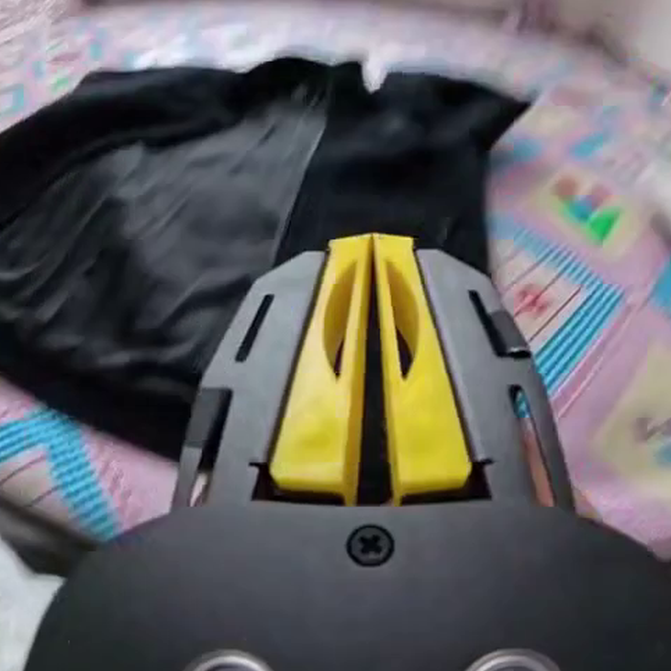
Is pixel (127, 57) further away from the camera than pixel (611, 7)?
No.
How far are pixel (113, 352) and pixel (611, 7) from each other? Measure in centimetres.
246.7 cm.
please estimate depth for pixel (169, 105)
Measure in centimetres.
52.9 cm.
Kindly provide the distance between pixel (169, 105) and pixel (224, 194). Measure in centimetres.
22.2 cm.
